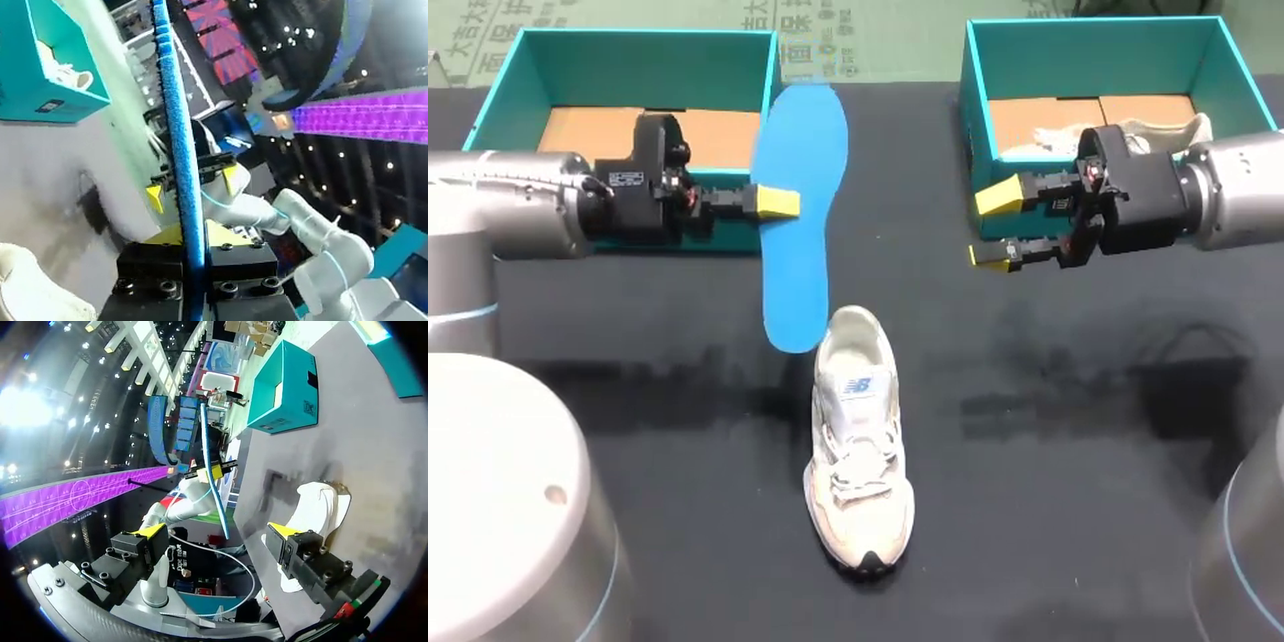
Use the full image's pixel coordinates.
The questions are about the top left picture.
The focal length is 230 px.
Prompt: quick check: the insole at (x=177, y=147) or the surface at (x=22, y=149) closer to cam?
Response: insole at (x=177, y=147)

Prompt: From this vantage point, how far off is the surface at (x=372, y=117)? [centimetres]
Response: 433

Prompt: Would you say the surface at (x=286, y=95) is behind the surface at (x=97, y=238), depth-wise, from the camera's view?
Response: Yes.

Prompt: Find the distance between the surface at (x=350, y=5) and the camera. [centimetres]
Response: 304

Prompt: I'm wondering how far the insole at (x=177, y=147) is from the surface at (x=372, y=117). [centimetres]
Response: 565

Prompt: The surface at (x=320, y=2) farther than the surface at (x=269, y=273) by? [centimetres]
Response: 392

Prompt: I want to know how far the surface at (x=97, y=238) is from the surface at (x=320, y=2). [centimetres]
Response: 580

